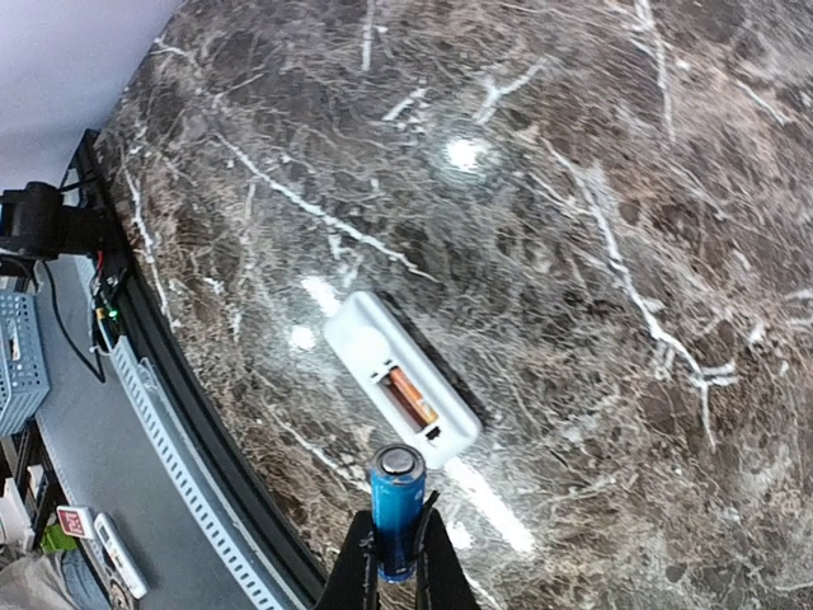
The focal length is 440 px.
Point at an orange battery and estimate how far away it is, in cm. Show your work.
Position in the image: (399, 380)
Opposite edges: (392, 369), (433, 423)
Size in pixels = sqrt((433 - 392)**2 + (423 - 369)**2) = 68 px
True size ~ 4.5 cm
Depth = focal length * true size / size in pixels = 440 * 4.5 / 68 = 29.1 cm
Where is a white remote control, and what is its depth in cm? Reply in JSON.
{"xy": [106, 530], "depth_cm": 46.7}
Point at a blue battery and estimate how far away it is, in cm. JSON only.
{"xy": [399, 469], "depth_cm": 7.6}
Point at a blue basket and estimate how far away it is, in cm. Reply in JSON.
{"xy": [23, 378], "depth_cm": 53.7}
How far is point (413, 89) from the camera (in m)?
0.30
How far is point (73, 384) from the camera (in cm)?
53.0
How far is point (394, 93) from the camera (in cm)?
31.1
